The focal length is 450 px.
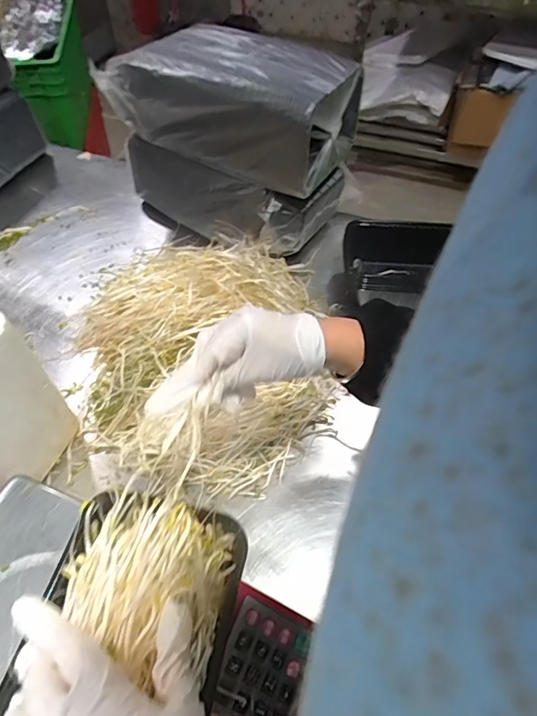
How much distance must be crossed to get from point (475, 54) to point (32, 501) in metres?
2.489

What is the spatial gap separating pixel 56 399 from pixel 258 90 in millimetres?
434

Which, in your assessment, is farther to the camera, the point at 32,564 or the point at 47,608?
the point at 32,564

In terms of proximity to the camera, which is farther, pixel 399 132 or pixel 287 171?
pixel 399 132

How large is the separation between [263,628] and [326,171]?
574 mm

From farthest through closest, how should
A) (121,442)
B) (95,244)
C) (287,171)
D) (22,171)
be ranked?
(22,171) → (95,244) → (287,171) → (121,442)

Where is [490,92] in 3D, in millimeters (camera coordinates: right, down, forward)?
(960, -1150, 1956)

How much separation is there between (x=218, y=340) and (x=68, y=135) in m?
1.466

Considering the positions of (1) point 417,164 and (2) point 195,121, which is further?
(1) point 417,164

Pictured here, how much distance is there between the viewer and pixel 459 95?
7.041 ft

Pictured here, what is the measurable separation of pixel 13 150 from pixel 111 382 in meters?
0.565

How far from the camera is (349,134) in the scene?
0.687 meters

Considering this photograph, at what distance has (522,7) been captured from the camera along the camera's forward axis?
5.763 feet

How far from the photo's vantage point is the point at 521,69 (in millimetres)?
1851

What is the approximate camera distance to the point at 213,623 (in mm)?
299

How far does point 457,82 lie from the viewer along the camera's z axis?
2.126 metres

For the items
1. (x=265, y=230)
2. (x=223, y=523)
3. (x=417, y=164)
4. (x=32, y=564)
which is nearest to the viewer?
(x=223, y=523)

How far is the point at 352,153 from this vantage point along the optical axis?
2.563 metres

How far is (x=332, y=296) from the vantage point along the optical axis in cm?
68.5

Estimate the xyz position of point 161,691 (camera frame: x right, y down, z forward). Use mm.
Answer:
(-59, 182, 247)

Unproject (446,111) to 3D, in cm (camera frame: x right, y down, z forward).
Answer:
(87.8, -121.8, 223.5)

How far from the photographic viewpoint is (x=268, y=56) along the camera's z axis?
23.74 inches

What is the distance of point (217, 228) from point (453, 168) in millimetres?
2030
